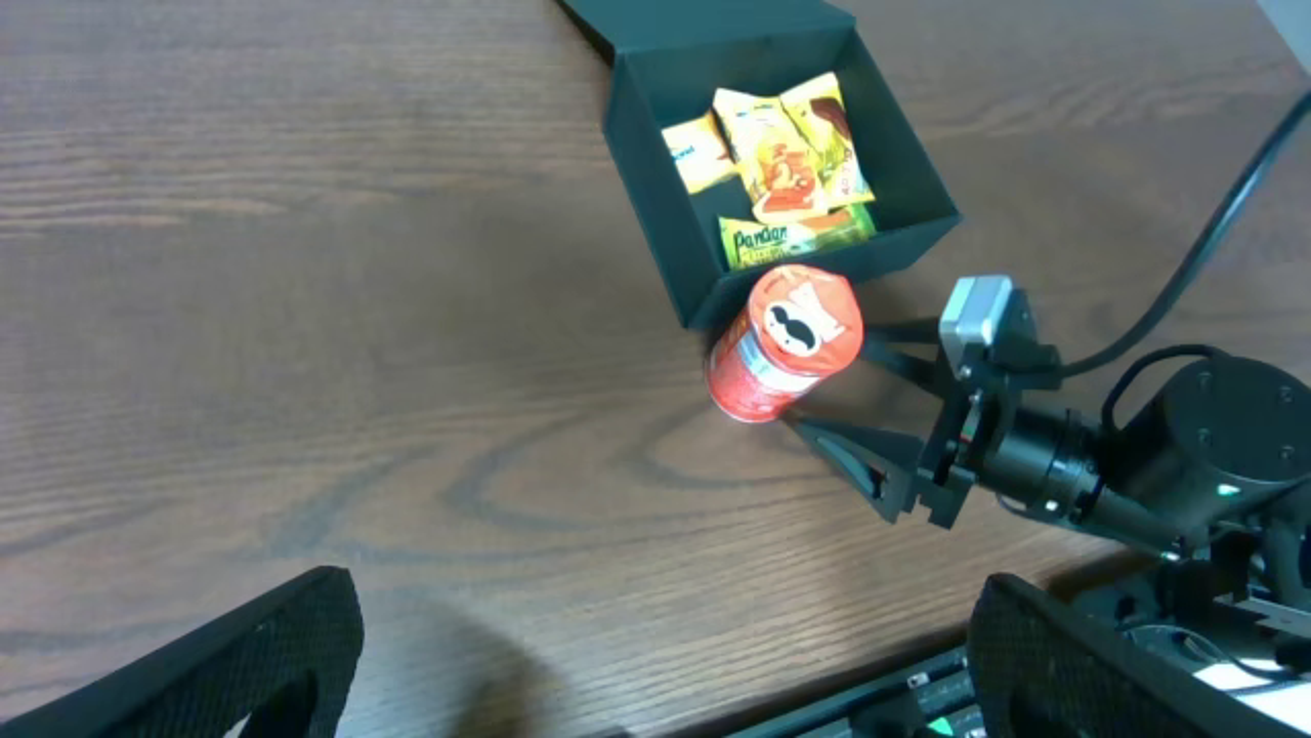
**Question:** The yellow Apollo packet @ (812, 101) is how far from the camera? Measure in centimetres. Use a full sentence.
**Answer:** The range from the camera to the yellow Apollo packet @ (812, 101) is 52.6 cm.

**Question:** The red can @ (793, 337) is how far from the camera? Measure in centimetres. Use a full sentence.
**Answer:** The range from the camera to the red can @ (793, 337) is 37.4 cm.

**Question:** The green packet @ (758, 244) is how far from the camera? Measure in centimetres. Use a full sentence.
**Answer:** The range from the camera to the green packet @ (758, 244) is 48.6 cm.

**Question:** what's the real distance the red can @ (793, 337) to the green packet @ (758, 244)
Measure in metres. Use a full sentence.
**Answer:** The distance from the red can @ (793, 337) to the green packet @ (758, 244) is 0.134 m.

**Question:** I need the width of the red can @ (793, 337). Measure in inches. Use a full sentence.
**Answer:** Side to side, the width of the red can @ (793, 337) is about 2.4 in.

